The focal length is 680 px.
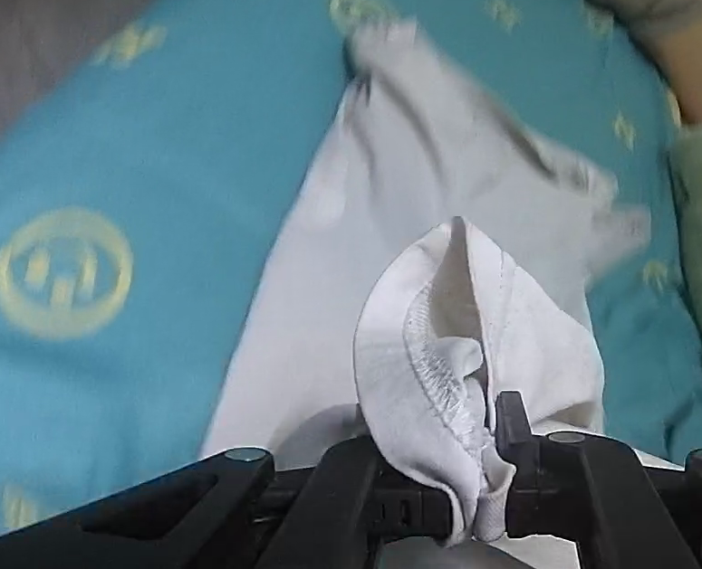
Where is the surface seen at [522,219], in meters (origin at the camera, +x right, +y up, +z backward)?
(0.134, 0.051, -0.521)

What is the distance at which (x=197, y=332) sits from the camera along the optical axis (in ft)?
1.24

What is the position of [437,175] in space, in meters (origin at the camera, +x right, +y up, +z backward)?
(0.064, 0.082, -0.500)

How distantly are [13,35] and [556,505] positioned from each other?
1.07m

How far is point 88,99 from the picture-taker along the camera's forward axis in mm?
431

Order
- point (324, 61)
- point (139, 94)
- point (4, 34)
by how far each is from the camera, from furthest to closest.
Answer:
point (4, 34)
point (324, 61)
point (139, 94)

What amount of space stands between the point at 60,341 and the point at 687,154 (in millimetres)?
688

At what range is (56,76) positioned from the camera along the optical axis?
92.4cm

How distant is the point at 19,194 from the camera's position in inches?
14.64

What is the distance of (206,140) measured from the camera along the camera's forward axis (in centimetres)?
44.6

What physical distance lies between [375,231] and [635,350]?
26.9 cm

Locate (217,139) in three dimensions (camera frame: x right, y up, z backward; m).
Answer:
(-0.093, 0.097, -0.451)

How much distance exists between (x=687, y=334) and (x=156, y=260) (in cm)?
51.3

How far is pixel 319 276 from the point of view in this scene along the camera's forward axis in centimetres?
43.1

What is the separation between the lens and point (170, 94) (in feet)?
1.49

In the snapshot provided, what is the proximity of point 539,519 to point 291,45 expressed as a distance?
49.1 cm

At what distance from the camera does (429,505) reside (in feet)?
0.34

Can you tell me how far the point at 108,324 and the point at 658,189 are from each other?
0.61 m

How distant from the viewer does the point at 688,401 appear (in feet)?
1.90

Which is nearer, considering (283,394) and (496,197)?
(283,394)

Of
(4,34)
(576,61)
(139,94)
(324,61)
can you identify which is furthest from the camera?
(4,34)

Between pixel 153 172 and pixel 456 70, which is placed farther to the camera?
pixel 456 70

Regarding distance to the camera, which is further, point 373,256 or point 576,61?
point 576,61
